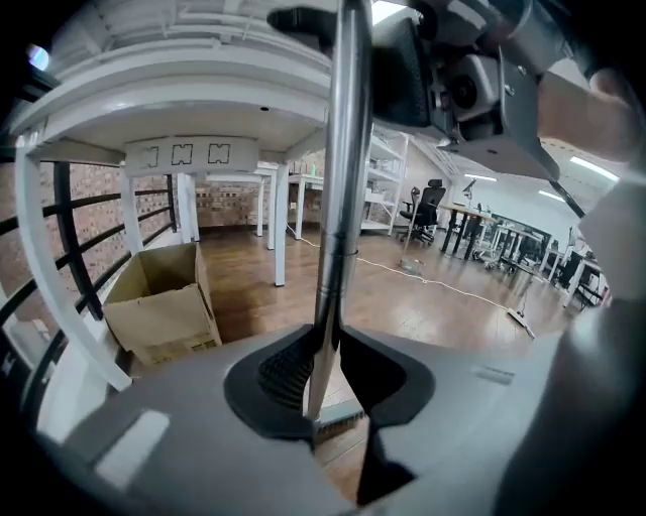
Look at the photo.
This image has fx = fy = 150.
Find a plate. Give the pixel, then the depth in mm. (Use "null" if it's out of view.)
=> null
Tell which is farther away: point <318, 246> or point <217, 153>.
=> Point <318, 246>.
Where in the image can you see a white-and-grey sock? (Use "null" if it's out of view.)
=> null
Determine whether point <432, 201> or the white table legs at <281, 227> is closer to the camera. (Use "null" if it's out of view.)
=> The white table legs at <281, 227>.
